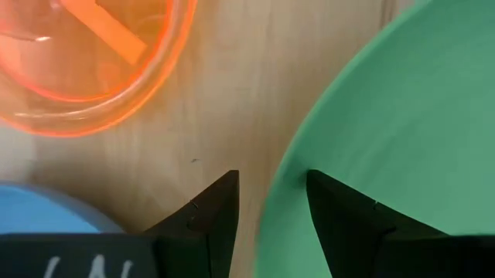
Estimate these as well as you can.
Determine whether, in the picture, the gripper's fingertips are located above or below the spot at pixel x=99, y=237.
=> above
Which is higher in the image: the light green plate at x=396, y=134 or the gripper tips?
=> the light green plate at x=396, y=134
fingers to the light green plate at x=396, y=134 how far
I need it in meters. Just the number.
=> 0.059
